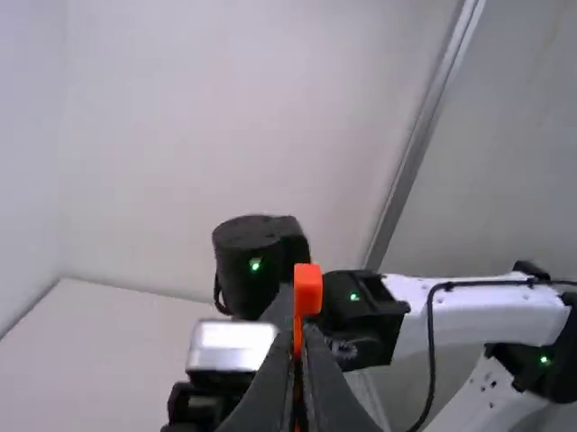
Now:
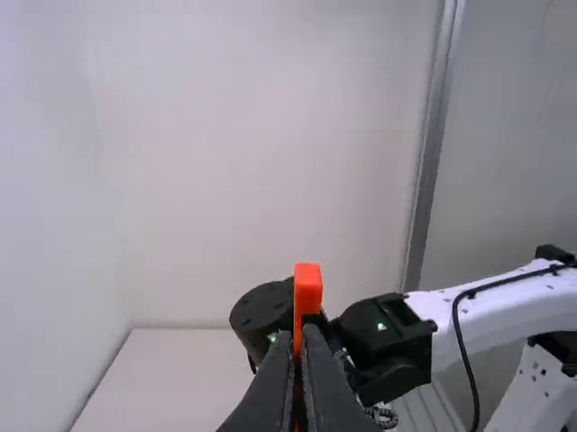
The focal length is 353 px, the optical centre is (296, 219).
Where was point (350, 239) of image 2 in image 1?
[316, 225]
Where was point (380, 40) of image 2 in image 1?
[391, 27]
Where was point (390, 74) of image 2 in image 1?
[394, 64]
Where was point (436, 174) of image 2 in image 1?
[415, 176]
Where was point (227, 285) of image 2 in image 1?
[179, 249]
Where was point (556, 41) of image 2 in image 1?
[551, 73]
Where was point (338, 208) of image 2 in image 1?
[312, 190]
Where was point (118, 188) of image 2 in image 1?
[76, 117]
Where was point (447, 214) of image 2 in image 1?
[416, 219]
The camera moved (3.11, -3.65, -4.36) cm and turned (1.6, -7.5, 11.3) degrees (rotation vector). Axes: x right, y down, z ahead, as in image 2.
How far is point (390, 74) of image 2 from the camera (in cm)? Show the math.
Same point in image 1: (394, 64)
Lens distortion: small
Without the rotation = (394, 64) rotated by (-1.6, 7.5, -11.3) degrees = (411, 48)
Parallax in y = 48 - 74 = -26 px
Pixels from centre = 48 - 219 = -171 px
Depth = (focal length · move down - pixels from centre · move ahead) / parallax = (353 · (-3.65) - (-171) · (-4.36)) / (-26) = (-1288.45 - 745.56) / (-26) = -2034.01 / (-26) = 78.2 cm
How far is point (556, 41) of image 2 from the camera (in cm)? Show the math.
Same point in image 1: (551, 73)
Lens distortion: small
Without the rotation = (551, 73) rotated by (-1.6, 7.5, -11.3) degrees = (587, 14)
Parallax in x = 587 - 556 = 31 px
Pixels from centre = 587 - 296 = 291 px
Depth = (focal length · move right - pixels from centre · move ahead) / parallax = (353 · 3.11 - 291 · (-4.36)) / 31 = (1097.83 - (-1268.76)) / 31 = 2366.59 / 31 = 76.3 cm
